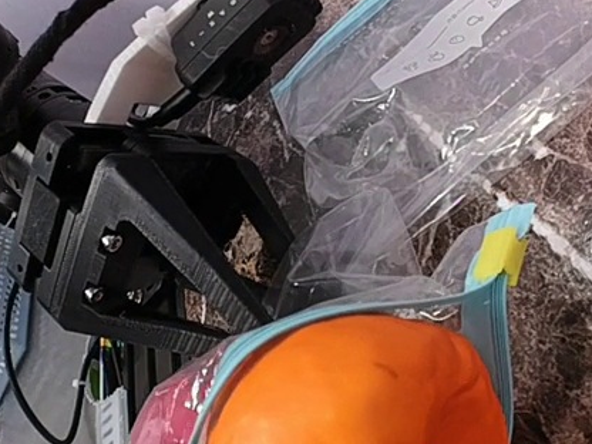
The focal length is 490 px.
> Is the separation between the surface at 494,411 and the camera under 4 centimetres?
no
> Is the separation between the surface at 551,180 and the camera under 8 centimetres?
no
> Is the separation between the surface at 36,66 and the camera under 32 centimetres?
yes
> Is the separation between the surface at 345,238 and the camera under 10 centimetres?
no
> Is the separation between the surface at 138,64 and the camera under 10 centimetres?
no
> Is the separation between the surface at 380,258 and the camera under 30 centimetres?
yes
